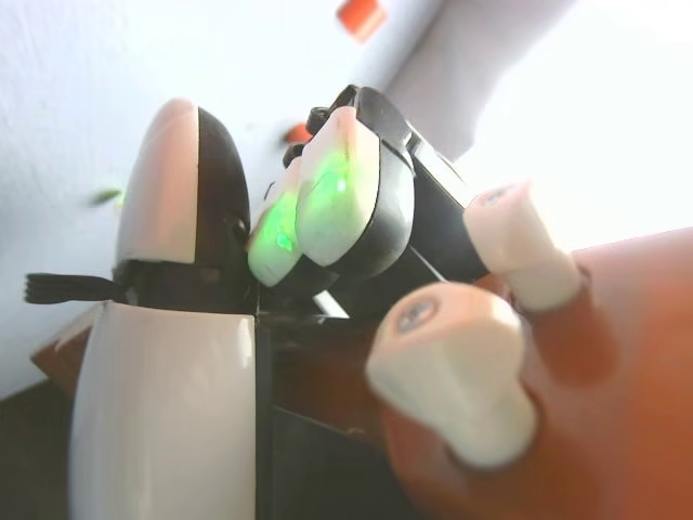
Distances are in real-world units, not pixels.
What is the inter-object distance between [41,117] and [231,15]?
12.6 centimetres

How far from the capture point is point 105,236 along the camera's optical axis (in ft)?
1.048

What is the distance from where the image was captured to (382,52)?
338 mm

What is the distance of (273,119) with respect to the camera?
32.7cm

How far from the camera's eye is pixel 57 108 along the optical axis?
198mm

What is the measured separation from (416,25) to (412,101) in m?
0.081

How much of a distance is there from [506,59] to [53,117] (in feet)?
1.155

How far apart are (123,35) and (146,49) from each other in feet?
0.049

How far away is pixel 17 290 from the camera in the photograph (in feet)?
1.001

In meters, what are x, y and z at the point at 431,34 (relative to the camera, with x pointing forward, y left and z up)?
(0.340, -0.063, 0.229)

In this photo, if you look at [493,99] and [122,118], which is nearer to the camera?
[122,118]

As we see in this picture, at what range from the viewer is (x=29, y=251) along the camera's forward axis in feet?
0.906

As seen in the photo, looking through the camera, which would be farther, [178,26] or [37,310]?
[37,310]

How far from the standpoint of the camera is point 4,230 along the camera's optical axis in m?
0.243

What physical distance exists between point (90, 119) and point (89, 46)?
1.97 inches

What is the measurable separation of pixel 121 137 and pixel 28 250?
13.0cm

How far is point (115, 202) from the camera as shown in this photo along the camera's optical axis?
0.290m

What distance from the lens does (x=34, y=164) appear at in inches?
8.51

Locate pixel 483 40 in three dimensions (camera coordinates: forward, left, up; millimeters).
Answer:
(321, -107, 211)

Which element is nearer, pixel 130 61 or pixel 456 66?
pixel 130 61

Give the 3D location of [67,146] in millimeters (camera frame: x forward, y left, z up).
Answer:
(221, 192, 79)
